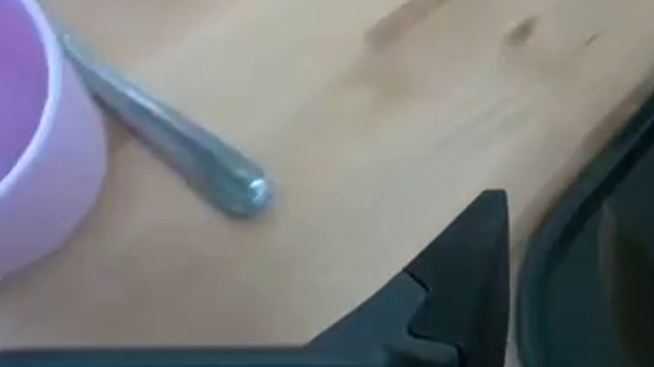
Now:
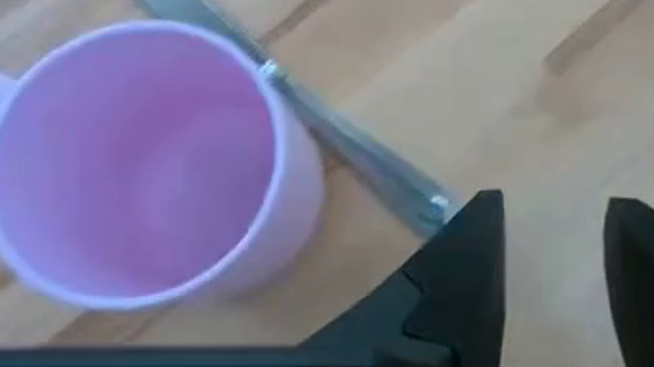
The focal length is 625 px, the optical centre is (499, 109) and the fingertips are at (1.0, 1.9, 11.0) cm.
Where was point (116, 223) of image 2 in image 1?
out of view
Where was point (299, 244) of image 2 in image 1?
[69, 227]
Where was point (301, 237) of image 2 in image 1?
[72, 218]
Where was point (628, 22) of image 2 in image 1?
[450, 4]
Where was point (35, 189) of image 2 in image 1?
out of view
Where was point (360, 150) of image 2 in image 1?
[157, 122]
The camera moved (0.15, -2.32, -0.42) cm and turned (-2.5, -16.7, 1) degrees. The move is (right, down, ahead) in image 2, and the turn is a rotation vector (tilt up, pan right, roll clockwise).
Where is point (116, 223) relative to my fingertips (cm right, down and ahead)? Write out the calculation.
Match in image 1: out of view, so can't triangulate
Depth by eye ~ 24.2 cm
Right of the camera ~ -15.0 cm
Down from the camera ~ 4.5 cm
From the fingertips = (right, down, depth) - fingertips = (-15.0, 4.5, 24.2) - (1.0, 1.9, 11.0) = (-16.0, 2.6, 13.2) cm
If I closed now, would that point be between the fingertips? no
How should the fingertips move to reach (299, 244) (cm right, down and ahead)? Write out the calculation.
Match in image 1: (69, 227)
Lens distortion: small
Corrected for the turn = (69, 227) rotated by (2.5, 16.7, -1) degrees = (301, 190)
Disparity in y = 190 - 244 = -54 px
Pixels from centre = 190 - 109 = 81 px
Depth = (focal length * move down - pixels from centre * move ahead) / disparity = (625 * (-2.32) - 81 * (-0.42)) / (-54) = (-1450 - (-34.02)) / (-54) = -1415.98 / (-54) = 26.2 cm
Right of the camera = (x - centre x) * depth / focal length = (299 - 499) * 26.2 / 625 = -8.4 cm
Down from the camera = (y - centre y) * depth / focal length = (244 - 109) * 26.2 / 625 = 5.7 cm
From the fingertips = (right, down, depth) - fingertips = (-8.4, 5.7, 26.2) - (1.0, 1.9, 11.0) = (-9.4, 3.8, 15.2) cm
If I closed now, would that point be between the fingertips? no
